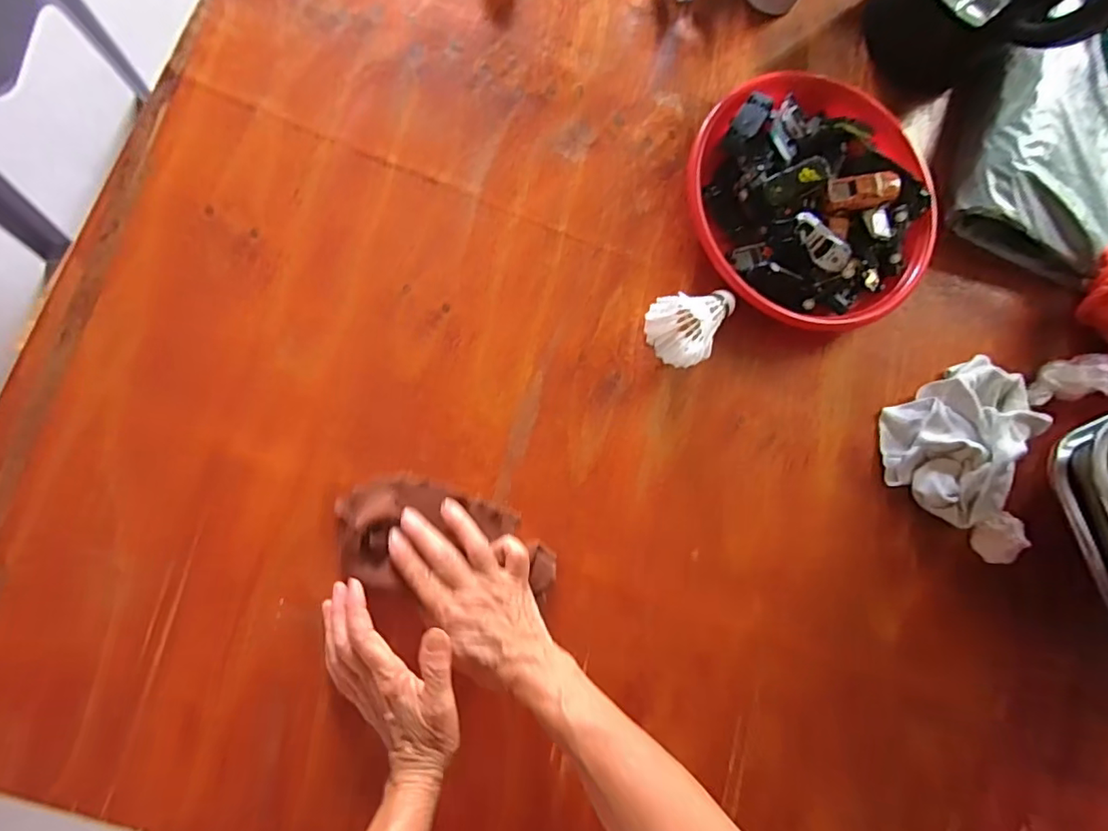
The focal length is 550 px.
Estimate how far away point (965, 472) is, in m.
0.497
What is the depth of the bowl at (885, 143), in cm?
52.9
